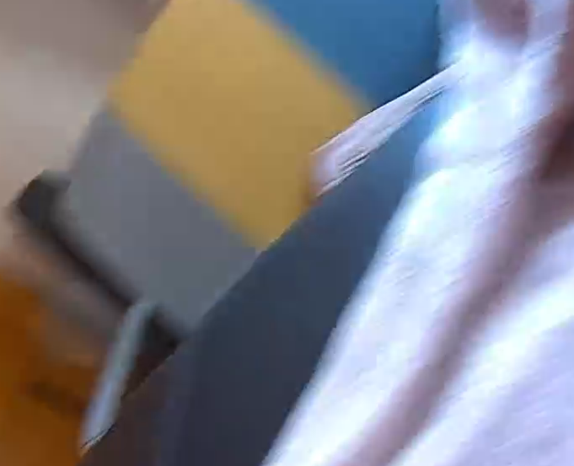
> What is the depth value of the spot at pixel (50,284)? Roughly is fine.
It's about 164cm away.
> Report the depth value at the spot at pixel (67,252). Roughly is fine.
138cm from the camera.
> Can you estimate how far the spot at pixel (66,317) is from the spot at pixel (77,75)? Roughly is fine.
It comes to 77cm.
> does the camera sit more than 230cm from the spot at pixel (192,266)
no
